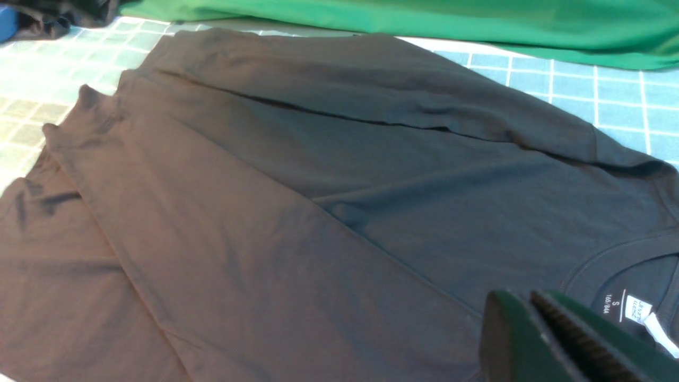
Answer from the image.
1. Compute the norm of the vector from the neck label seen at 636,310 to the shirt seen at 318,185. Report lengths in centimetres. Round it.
30 centimetres
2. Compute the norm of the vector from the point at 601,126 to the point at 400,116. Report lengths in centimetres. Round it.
21 centimetres
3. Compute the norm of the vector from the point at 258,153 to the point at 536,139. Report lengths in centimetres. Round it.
29 centimetres
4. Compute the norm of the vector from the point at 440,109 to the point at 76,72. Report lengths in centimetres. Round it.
52 centimetres
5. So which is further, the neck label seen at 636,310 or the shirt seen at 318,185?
The shirt
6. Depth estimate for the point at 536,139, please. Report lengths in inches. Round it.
20 inches
